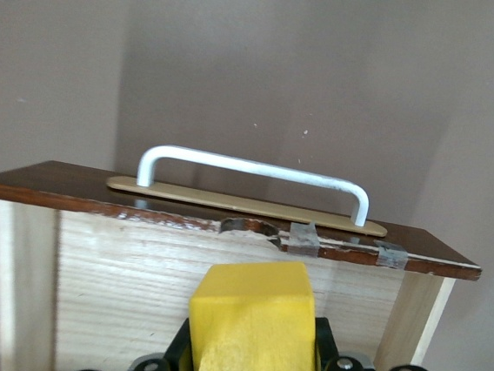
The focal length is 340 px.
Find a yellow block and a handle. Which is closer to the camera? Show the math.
Yellow block: at (251, 340), depth: about 13.2 cm
Handle: at (255, 171), depth: about 23.7 cm
Compare the depths: 13.2 < 23.7
Closer: yellow block
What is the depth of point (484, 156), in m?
0.395
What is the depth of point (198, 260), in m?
0.287
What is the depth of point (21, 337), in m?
0.252
